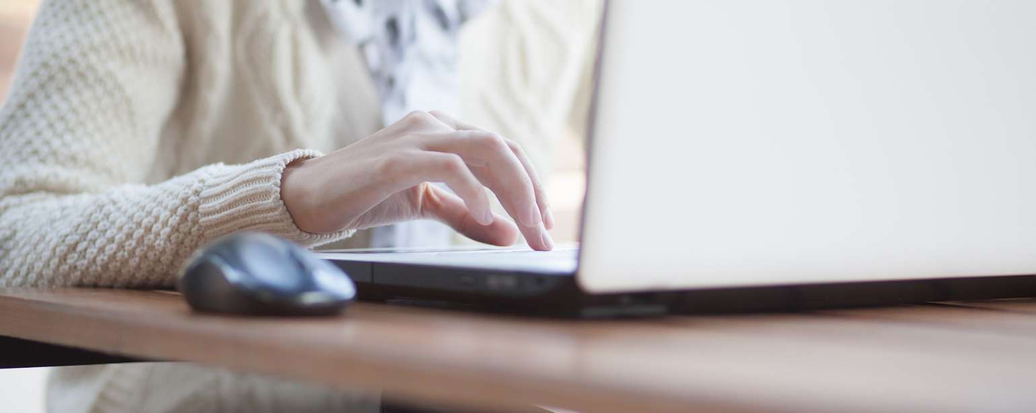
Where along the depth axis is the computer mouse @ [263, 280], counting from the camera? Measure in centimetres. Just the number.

46.1

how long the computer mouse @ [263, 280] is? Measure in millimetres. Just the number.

95

